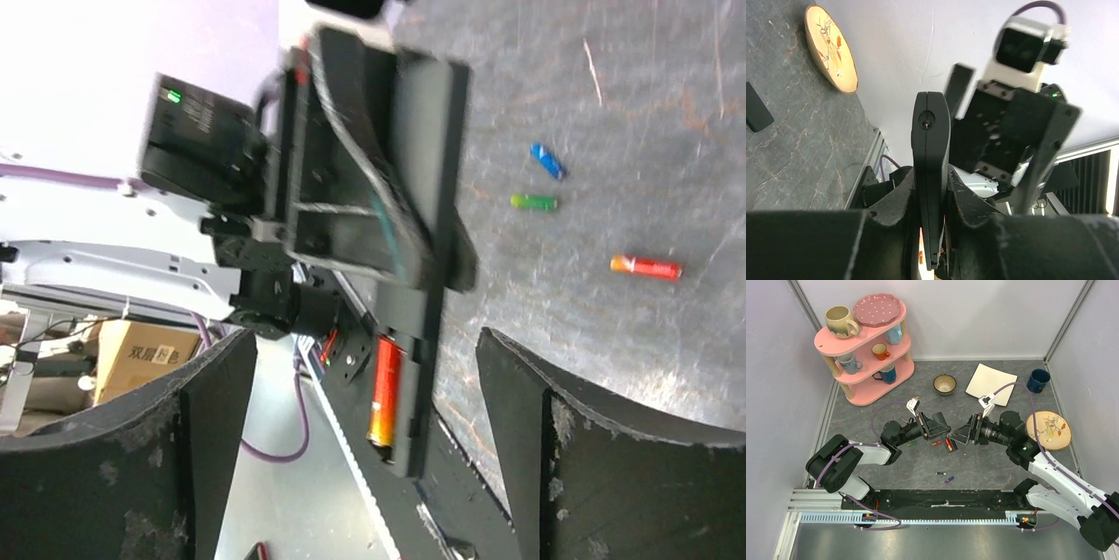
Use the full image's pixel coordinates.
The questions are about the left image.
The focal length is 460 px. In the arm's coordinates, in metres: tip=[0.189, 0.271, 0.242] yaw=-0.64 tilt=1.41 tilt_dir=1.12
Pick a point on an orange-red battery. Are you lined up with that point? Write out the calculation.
Orange-red battery: pixel (385, 391)
Spot straight below the gripper: (413, 349)
Offset right in the image ~ -0.022 m
Offset up in the image ~ -0.011 m
Image right, in the arm's axes = (cos(yaw), sin(yaw)) = (cos(-0.64), sin(-0.64)) = (0.802, -0.597)
Image up, in the arm's axes = (-sin(yaw), cos(yaw)) = (0.597, 0.802)
Move = offset right * image right + offset up * image up = -0.022 * (0.802, -0.597) + (-0.011) * (0.597, 0.802) = (-0.024, 0.004) m
New position = tip + move = (0.189, 0.271) + (-0.024, 0.004) = (0.165, 0.275) m
Length of the move = sqrt((-0.024)**2 + 0.004**2) = 0.024 m
Lined up (within 0.02 m)? 0.024 >= 0.02, so no
